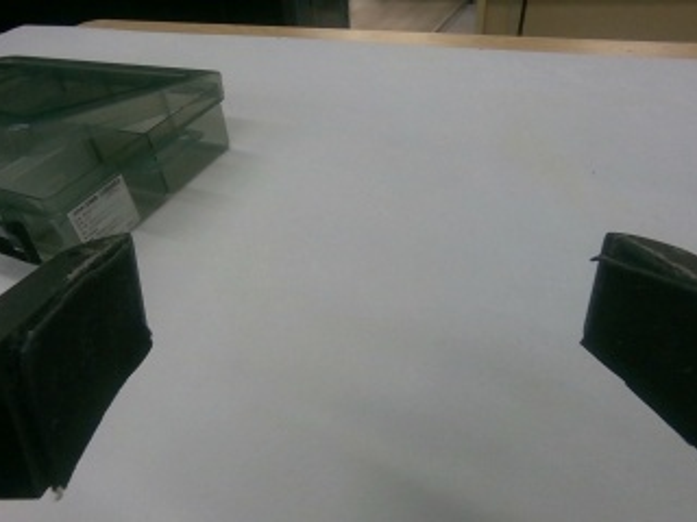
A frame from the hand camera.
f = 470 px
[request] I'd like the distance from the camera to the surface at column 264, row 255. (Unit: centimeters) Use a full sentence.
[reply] The distance from the camera to the surface at column 264, row 255 is 22.5cm.
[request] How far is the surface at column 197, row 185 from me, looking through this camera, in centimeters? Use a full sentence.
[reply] The distance between the lens and the surface at column 197, row 185 is 27.8cm.
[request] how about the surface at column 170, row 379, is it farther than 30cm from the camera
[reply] nope
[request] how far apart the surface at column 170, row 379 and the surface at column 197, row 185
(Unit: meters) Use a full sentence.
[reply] The surface at column 170, row 379 and the surface at column 197, row 185 sit about 0.138m from each other.
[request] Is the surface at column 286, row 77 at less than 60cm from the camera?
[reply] yep
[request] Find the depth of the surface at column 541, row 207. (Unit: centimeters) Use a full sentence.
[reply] The camera is separated from the surface at column 541, row 207 by 23.2cm.
